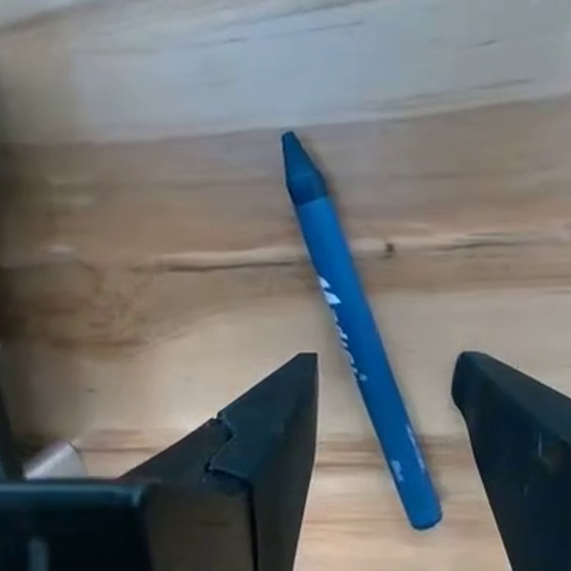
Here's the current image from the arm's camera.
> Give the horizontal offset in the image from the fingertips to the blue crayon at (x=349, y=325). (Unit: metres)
Left 0.011 m
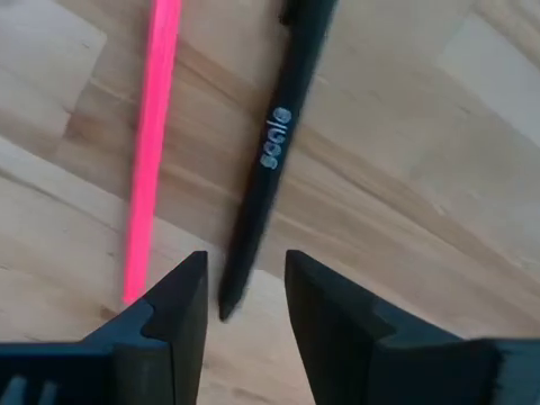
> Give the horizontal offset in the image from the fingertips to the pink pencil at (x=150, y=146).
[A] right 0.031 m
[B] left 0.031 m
B
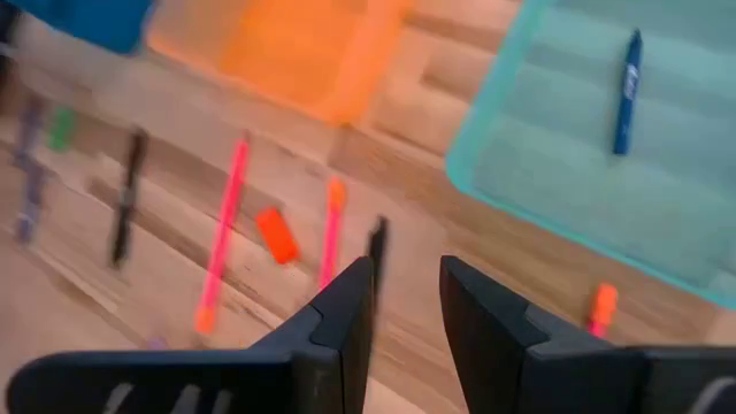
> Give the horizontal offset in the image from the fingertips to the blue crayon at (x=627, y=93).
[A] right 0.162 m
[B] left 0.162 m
A
